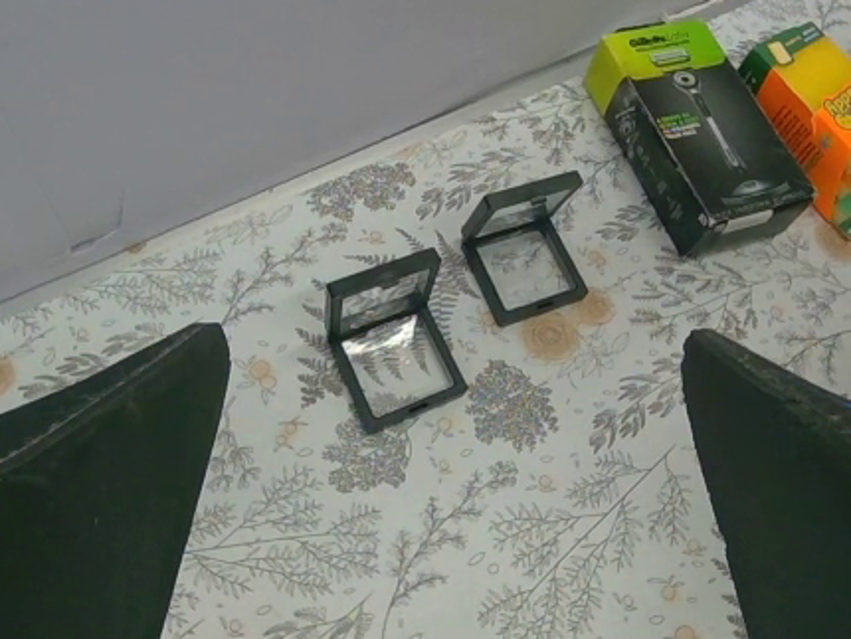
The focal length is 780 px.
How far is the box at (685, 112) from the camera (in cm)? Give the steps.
Physical size ≈ 16.3 cm
Edges: (638, 27), (754, 237)
Apparent size = sqrt((754 - 638)^2 + (237 - 27)^2) = 240 px
Distance from the camera = focal length * physical size / apparent size = 780 * 16.3 / 240 = 53.0 cm
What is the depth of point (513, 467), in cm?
43.5
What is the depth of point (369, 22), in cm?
44.4
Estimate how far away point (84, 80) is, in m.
0.361
